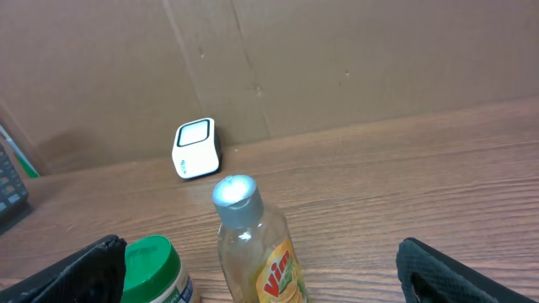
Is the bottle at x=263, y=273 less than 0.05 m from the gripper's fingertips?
No.

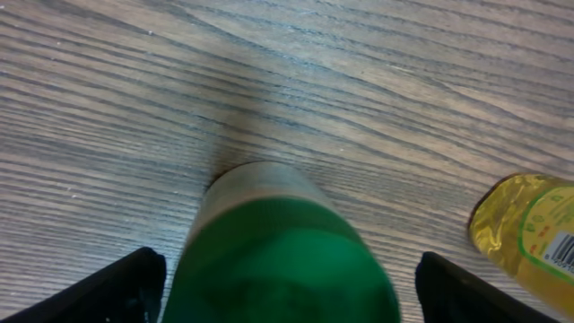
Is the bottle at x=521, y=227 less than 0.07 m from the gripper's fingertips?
No.

